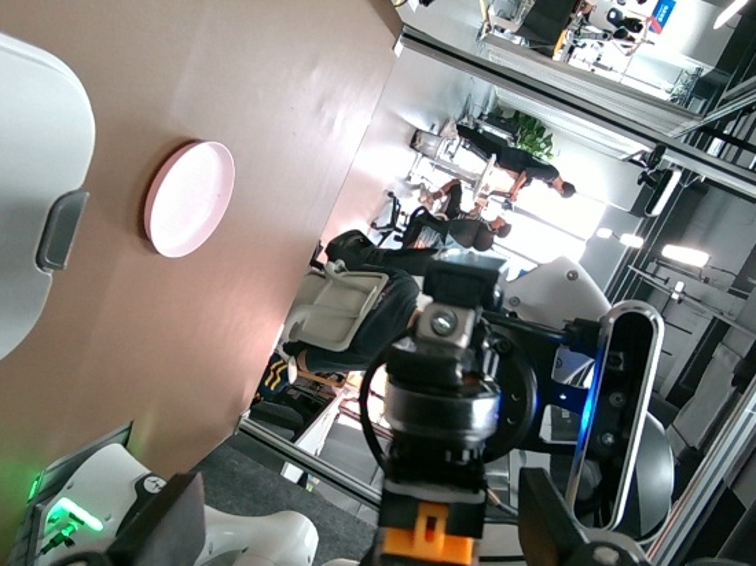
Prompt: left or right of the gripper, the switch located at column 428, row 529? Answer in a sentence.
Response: In this image, the switch located at column 428, row 529 sits on the gripper's right.

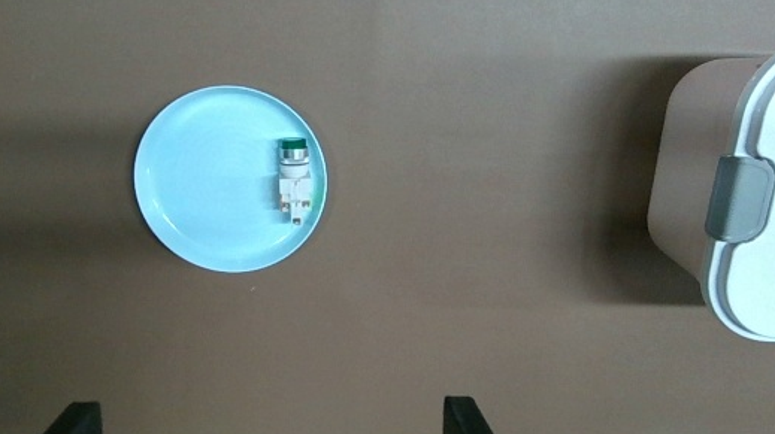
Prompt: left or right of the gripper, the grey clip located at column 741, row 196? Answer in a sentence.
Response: In this image, the grey clip located at column 741, row 196 sits on the gripper's right.

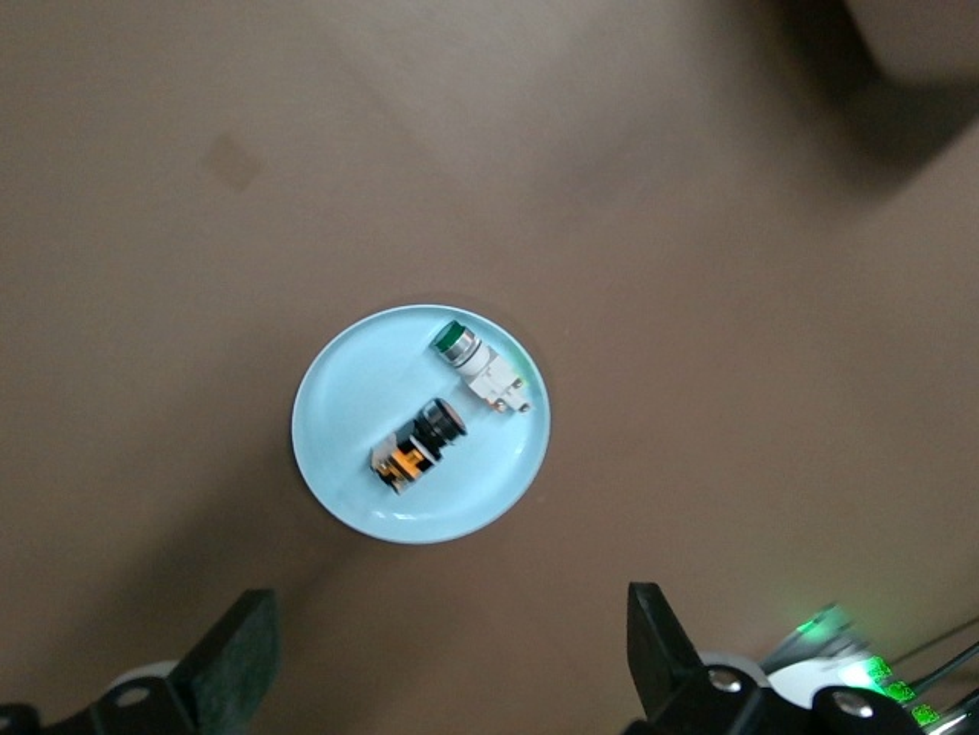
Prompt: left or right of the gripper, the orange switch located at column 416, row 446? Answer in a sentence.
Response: In this image, the orange switch located at column 416, row 446 sits on the gripper's left.

